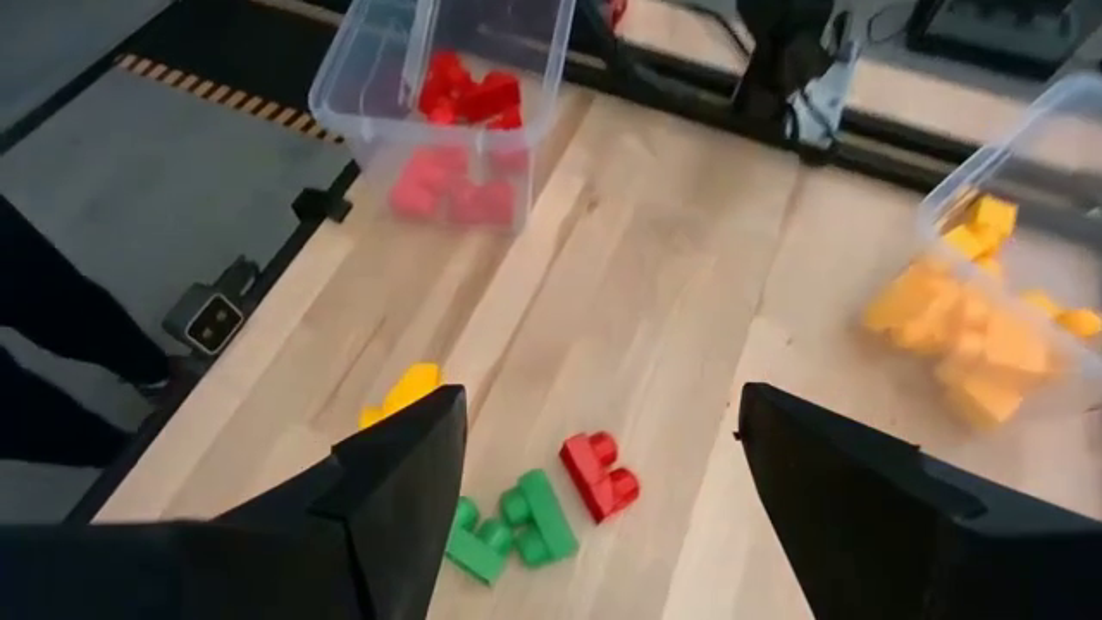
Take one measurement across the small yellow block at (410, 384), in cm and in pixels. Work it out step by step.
True span ~ 4.9 cm
Opposite edges: (384, 401), (438, 368)
Span in pixels = sqrt((438 - 384)**2 + (401 - 368)**2) = 63 px
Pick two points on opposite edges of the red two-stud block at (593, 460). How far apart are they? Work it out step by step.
True span ~ 6.3 cm
Opposite edges: (579, 434), (621, 509)
Span in pixels = sqrt((621 - 579)**2 + (509 - 434)**2) = 86 px
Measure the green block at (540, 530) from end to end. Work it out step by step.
True span ~ 5.9 cm
Opposite edges: (518, 482), (554, 560)
Span in pixels = sqrt((554 - 518)**2 + (560 - 482)**2) = 86 px
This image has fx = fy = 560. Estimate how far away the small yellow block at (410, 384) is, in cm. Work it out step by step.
Depth = focal length * true span / span in pixels = 560 * 4.9 / 63 = 43.6 cm
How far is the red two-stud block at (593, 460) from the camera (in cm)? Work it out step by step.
Depth = focal length * true span / span in pixels = 560 * 6.3 / 86 = 41.0 cm
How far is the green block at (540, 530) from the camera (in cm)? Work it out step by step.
Depth = focal length * true span / span in pixels = 560 * 5.9 / 86 = 38.4 cm
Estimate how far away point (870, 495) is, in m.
0.070
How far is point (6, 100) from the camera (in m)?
1.775
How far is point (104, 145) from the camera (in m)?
1.699
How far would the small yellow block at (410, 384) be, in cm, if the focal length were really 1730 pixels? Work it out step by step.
Depth = focal length * true span / span in pixels = 1730 * 4.9 / 63 = 134.6 cm
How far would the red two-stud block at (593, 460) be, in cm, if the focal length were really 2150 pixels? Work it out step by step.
Depth = focal length * true span / span in pixels = 2150 * 6.3 / 86 = 157.5 cm
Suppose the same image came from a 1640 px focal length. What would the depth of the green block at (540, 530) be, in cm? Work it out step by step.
Depth = focal length * true span / span in pixels = 1640 * 5.9 / 86 = 112.5 cm
